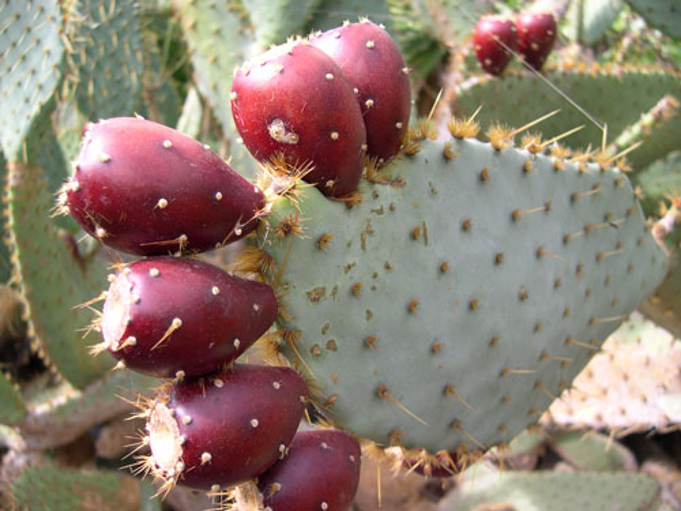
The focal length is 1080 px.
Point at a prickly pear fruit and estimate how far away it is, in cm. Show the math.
Location: (157, 191)
Endpoints: (75, 169), (255, 215)
Size in the image = √((255 - 75)² + (215 - 169)²) = 186 px
True size ≈ 7.9 cm
Distance from the camera = focal length × true size / size in the image = 1080 × 7.9 / 186 = 45.9 cm
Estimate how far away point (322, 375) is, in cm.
52.6
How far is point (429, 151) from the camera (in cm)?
57.6
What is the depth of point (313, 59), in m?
0.49
